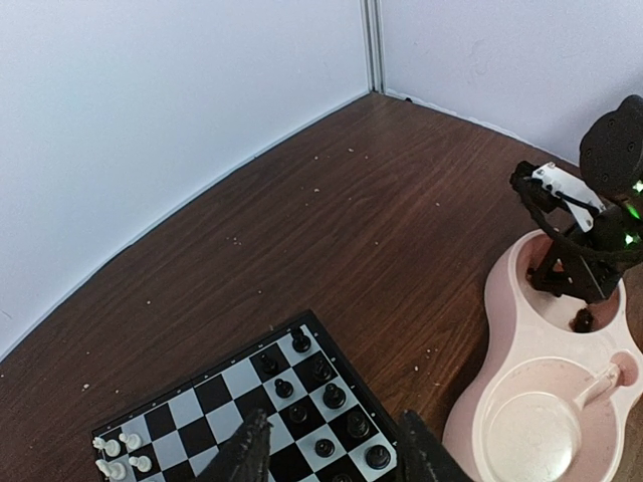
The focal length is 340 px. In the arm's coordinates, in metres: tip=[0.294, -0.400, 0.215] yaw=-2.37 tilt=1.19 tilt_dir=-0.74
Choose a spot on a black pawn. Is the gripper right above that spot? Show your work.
Black pawn: at (334, 394)
Going straight down, the gripper lands at: (366, 478)
Error right in the picture ≈ -0.023 m
Error up in the picture ≈ 0.068 m
Picture right, in the arm's axes = (cos(yaw), sin(yaw)) = (cos(-2.37), sin(-2.37)) = (-0.717, -0.697)
Picture up, in the arm's axes = (-sin(yaw), cos(yaw)) = (0.697, -0.717)
Move = error right × picture right + error up × picture up = -0.023 × (-0.717, -0.697) + 0.068 × (0.697, -0.717) = (0.064, -0.033) m
Goal = tip + move = (0.294, -0.400) + (0.064, -0.033) = (0.358, -0.433) m
Distance to move = √(0.064² + (-0.033)²) = 0.072 m
Lined up (within 0.02 m)? 0.072 ≥ 0.02, so no
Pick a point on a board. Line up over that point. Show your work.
Board: at (184, 426)
Going straight down, the gripper lands at: (366, 478)
Error right in the picture ≈ -0.165 m
Error up in the picture ≈ 0.036 m
Picture right, in the arm's axes = (cos(yaw), sin(yaw)) = (cos(-2.37), sin(-2.37)) = (-0.717, -0.697)
Picture up, in the arm's axes = (-sin(yaw), cos(yaw)) = (0.697, -0.717)
Move = error right × picture right + error up × picture up = -0.165 × (-0.717, -0.697) + 0.036 × (0.697, -0.717) = (0.143, 0.089) m
Goal = tip + move = (0.294, -0.400) + (0.143, 0.089) = (0.437, -0.311) m
Distance to move = √(0.143² + 0.089²) = 0.168 m
Lined up before the move (within 0.02 m)? 0.168 ≥ 0.02, so no
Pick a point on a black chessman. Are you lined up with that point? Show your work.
Black chessman: at (299, 340)
Going straight down, the gripper lands at: (366, 478)
Error right in the picture ≈ -0.055 m
Error up in the picture ≈ 0.120 m
Picture right, in the arm's axes = (cos(yaw), sin(yaw)) = (cos(-2.37), sin(-2.37)) = (-0.717, -0.697)
Picture up, in the arm's axes = (-sin(yaw), cos(yaw)) = (0.697, -0.717)
Move = error right × picture right + error up × picture up = -0.055 × (-0.717, -0.697) + 0.120 × (0.697, -0.717) = (0.123, -0.048) m
Goal = tip + move = (0.294, -0.400) + (0.123, -0.048) = (0.417, -0.448) m
Distance to move = √(0.123² + (-0.048)²) = 0.132 m
Lined up (within 0.02 m)? 0.132 ≥ 0.02, so no
